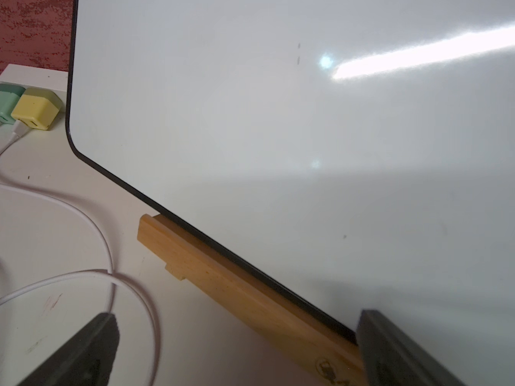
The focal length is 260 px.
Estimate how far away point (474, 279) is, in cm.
10.5
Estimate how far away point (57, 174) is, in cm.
30.1
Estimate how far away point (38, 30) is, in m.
0.38
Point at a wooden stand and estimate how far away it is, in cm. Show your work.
Location: (301, 337)
Opposite edges: (250, 326), (275, 292)
Apparent size = sqrt((275 - 250)^2 + (326 - 292)^2) = 42 px
Real size ≈ 2.2 cm
Depth = focal length * real size / apparent size = 260 * 2.2 / 42 = 13.6 cm
